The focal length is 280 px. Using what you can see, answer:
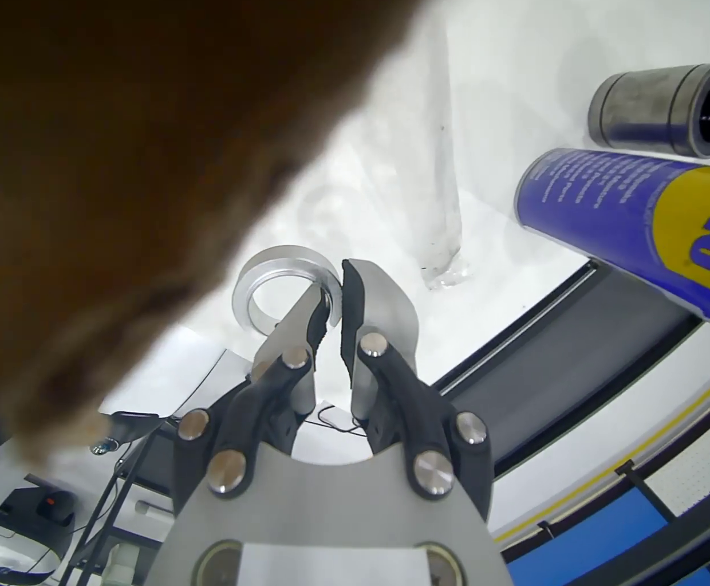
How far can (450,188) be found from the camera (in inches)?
7.88

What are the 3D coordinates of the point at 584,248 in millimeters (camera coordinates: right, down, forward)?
(139, -27, 163)

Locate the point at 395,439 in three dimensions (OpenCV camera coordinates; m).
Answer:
(0.010, 0.038, 0.071)

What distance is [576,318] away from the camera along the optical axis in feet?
1.845

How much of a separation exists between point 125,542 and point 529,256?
3.864 ft

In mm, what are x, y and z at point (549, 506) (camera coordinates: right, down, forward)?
(1398, 1534, 1902)

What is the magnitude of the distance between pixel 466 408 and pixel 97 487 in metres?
1.594

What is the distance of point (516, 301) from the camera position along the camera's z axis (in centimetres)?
26.1

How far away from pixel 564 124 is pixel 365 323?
8.65 inches

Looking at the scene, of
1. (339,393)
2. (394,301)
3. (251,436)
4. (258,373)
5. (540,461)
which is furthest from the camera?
(540,461)

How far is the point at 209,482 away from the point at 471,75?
0.236 meters

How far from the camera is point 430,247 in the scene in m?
0.222

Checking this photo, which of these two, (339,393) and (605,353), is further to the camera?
(605,353)

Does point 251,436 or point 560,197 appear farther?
point 560,197

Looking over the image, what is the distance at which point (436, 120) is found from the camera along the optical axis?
6.95 inches

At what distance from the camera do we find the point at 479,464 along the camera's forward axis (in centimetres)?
6.4

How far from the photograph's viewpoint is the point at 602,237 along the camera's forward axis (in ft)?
0.479

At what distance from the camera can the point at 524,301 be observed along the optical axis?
26.2 cm

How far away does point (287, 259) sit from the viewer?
0.374 ft

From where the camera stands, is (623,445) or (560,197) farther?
(623,445)

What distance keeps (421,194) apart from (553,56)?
0.125m

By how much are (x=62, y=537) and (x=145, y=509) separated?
34.2 cm

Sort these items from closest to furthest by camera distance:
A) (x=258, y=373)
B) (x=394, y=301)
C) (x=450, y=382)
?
(x=258, y=373) → (x=394, y=301) → (x=450, y=382)
